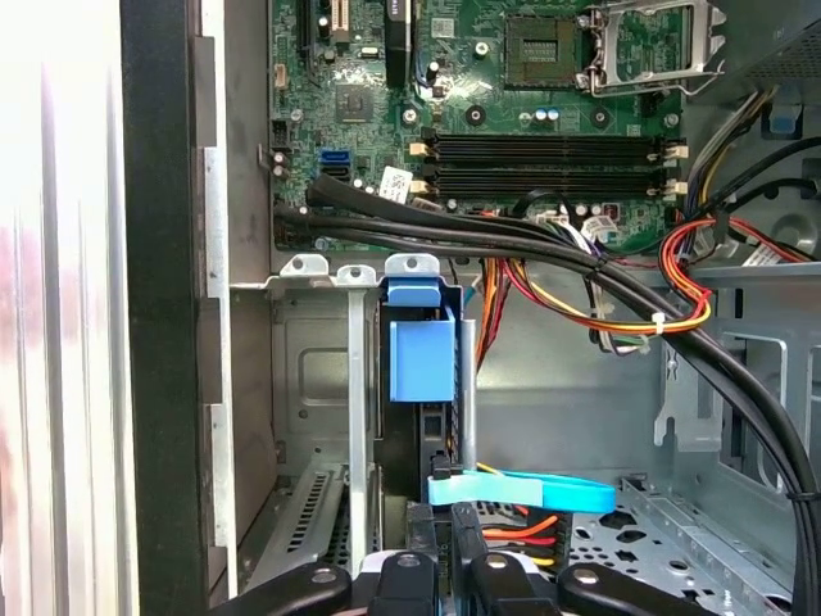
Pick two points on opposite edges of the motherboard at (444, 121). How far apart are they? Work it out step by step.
Real size ~ 24.3 cm
Endpoints: (271, 119), (679, 126)
Apparent size = sqrt((679 - 271)**2 + (126 - 119)**2) = 408 px
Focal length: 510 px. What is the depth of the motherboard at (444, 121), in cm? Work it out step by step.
Depth = focal length * real size / apparent size = 510 * 24.3 / 408 = 30.4 cm
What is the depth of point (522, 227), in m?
0.25
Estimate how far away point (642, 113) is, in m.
0.30
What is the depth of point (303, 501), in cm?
26.7
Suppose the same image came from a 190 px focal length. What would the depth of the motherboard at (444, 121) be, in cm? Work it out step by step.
Depth = focal length * real size / apparent size = 190 * 24.3 / 408 = 11.3 cm
